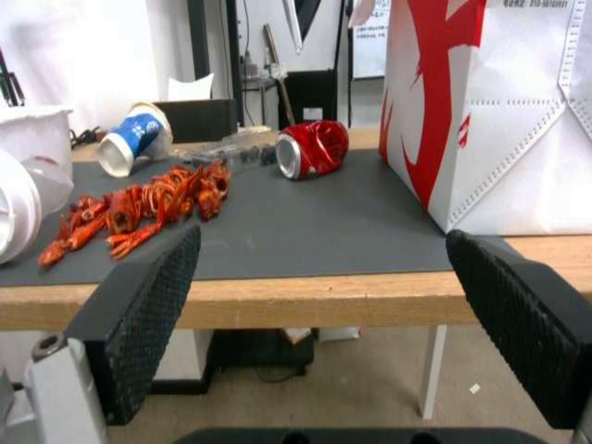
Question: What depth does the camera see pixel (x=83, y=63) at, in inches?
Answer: 31.7in

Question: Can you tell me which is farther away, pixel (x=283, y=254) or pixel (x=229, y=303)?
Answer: Pixel (x=283, y=254)

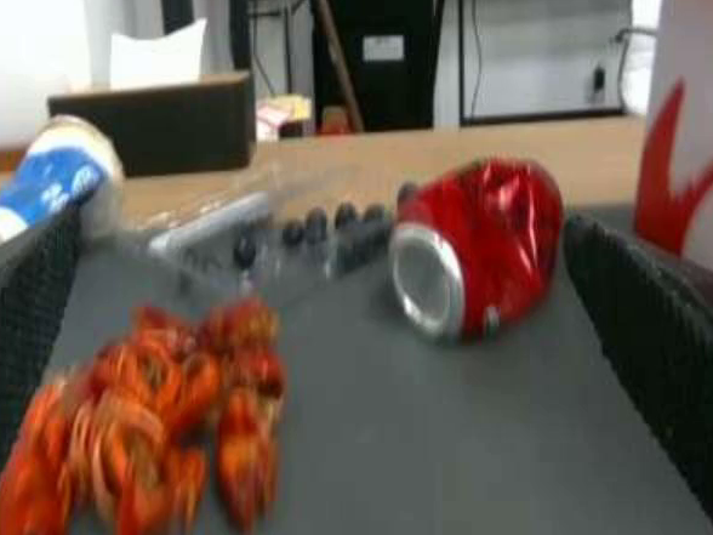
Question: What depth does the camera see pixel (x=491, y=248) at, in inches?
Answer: 14.8in

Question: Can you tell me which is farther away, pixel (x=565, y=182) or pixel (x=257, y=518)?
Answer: Pixel (x=565, y=182)

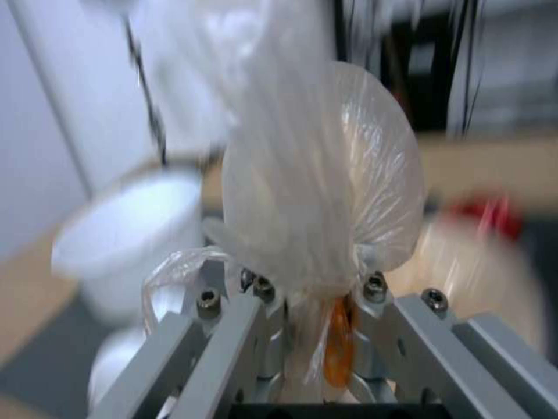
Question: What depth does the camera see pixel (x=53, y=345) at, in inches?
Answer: 16.9in

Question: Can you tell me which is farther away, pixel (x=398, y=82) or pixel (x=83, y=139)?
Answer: Pixel (x=398, y=82)

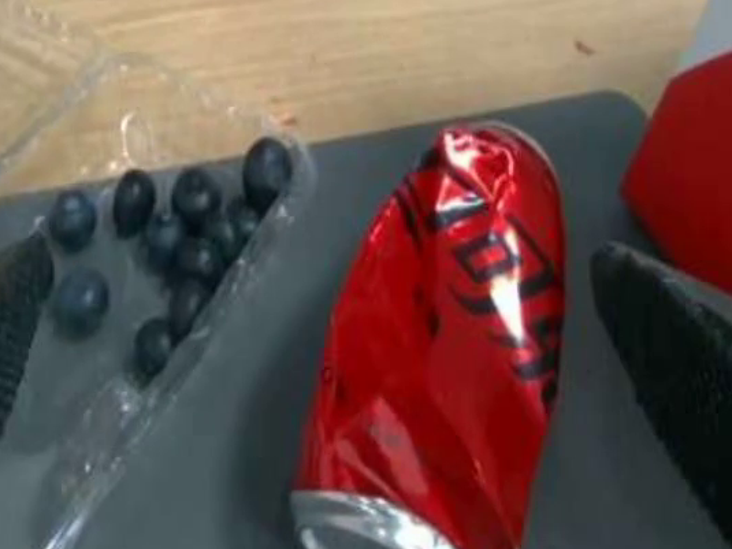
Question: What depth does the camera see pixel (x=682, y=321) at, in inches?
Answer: 4.1in

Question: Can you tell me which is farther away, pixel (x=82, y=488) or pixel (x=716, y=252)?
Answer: Pixel (x=716, y=252)

